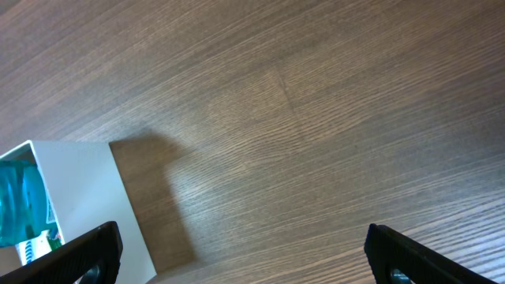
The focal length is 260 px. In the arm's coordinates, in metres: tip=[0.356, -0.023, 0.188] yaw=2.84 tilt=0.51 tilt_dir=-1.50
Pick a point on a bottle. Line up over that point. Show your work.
Bottle: pixel (25, 207)
Going straight down, the gripper lands at: (286, 180)
Offset right in the image: about -0.227 m
Offset up in the image: about -0.020 m
Image right, in the arm's axes = (cos(yaw), sin(yaw)) = (cos(2.84), sin(2.84)) = (-0.955, 0.297)
Image up, in the arm's axes = (-sin(yaw), cos(yaw)) = (-0.297, -0.955)
Move = offset right * image right + offset up * image up = -0.227 * (-0.955, 0.297) + (-0.020) * (-0.297, -0.955) = (0.223, -0.048) m
Goal = tip + move = (0.356, -0.023) + (0.223, -0.048) = (0.579, -0.071) m
Length of the move = sqrt(0.223^2 + (-0.048)^2) = 0.228 m
Lined up before the move (within 0.02 m)? 0.228 >= 0.02, so no
